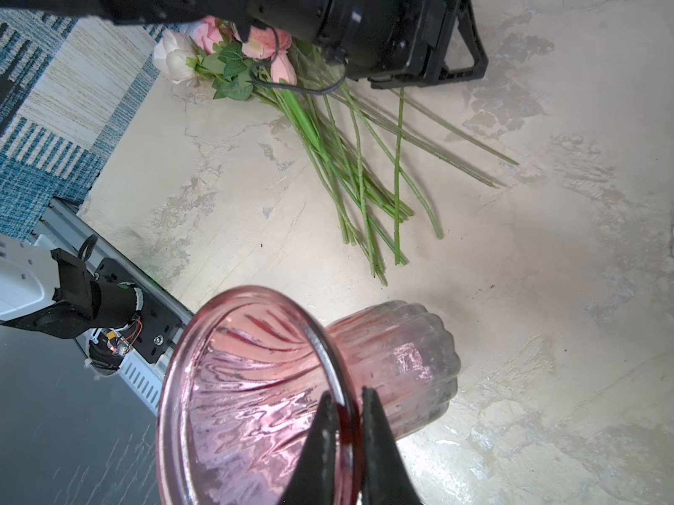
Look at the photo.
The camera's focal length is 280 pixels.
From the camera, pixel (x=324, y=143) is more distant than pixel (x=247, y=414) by 27.5 centimeters.
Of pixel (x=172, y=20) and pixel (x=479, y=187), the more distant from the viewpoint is pixel (x=479, y=187).
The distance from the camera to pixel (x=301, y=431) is 13.8 centimeters.
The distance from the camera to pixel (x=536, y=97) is 33.9 centimeters.
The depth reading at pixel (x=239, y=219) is 43.9 centimeters.
